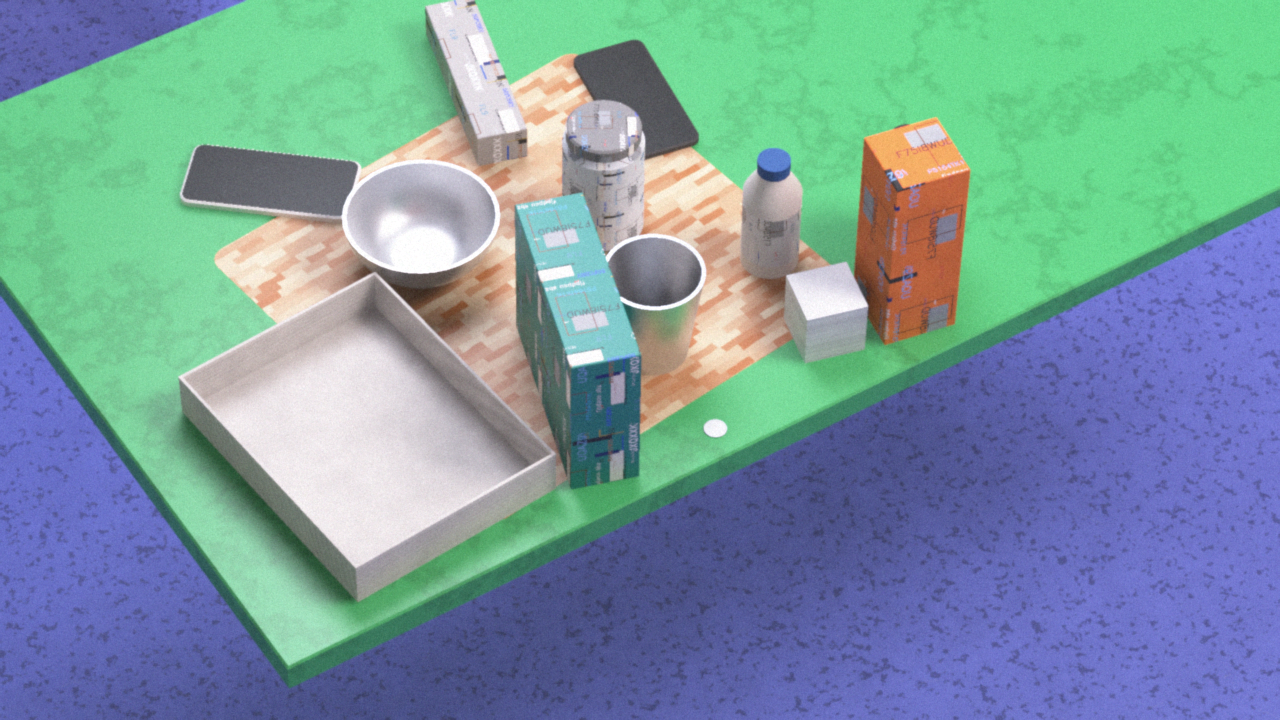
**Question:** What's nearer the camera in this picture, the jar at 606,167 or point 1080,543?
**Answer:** I'd say the jar at 606,167.

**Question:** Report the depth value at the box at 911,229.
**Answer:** Estimated at 3.56 metres.

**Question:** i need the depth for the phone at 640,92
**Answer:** Roughly 3.86 metres from the viewpoint.

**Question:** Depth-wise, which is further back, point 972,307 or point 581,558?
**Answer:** Point 581,558 is further away.

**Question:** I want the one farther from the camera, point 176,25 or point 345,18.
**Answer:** Farther: point 176,25

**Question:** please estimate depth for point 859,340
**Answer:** Approximately 3.65 metres.

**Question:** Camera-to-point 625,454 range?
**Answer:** 3.53 metres.

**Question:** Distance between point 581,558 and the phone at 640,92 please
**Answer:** Somewhere around 0.72 metres.

